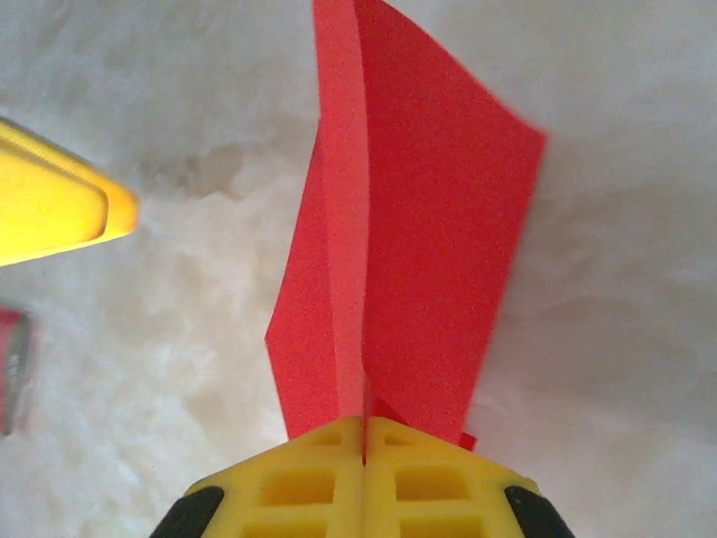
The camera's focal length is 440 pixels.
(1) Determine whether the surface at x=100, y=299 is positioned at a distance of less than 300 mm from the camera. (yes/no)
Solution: Yes.
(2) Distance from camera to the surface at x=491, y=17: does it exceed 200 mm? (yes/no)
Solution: No.
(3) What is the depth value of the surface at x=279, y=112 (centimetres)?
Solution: 20.1
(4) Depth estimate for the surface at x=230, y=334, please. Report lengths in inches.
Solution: 8.2
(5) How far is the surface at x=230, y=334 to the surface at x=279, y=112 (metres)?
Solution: 0.105
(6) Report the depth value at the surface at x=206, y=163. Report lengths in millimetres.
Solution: 220
